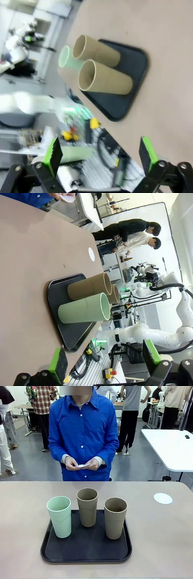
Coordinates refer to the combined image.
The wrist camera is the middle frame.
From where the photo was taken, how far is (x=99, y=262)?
1.175 metres

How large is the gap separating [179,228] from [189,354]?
3.749 meters

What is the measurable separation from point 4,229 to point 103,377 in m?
1.102

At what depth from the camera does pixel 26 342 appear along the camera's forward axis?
30.9cm

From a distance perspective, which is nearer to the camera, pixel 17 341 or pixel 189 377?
pixel 189 377

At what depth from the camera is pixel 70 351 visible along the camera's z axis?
450 mm

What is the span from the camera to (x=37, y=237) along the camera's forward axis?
44.2 cm

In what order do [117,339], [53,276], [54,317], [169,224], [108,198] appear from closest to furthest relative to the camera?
1. [54,317]
2. [53,276]
3. [117,339]
4. [169,224]
5. [108,198]

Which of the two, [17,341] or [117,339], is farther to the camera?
[117,339]

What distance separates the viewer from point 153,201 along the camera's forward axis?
3.625 meters

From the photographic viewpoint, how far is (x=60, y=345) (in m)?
0.437

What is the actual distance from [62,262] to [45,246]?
0.397 ft

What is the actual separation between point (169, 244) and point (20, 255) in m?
3.384

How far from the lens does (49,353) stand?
0.377 meters

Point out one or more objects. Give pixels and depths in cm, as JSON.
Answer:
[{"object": "mint cup", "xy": [85, 312], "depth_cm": 41.4}]

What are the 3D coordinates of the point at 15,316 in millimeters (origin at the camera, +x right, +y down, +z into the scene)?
(-188, 61, 299)

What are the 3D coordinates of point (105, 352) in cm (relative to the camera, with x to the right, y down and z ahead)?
(5.7, 44.0, 95.6)

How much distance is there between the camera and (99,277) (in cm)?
50.3
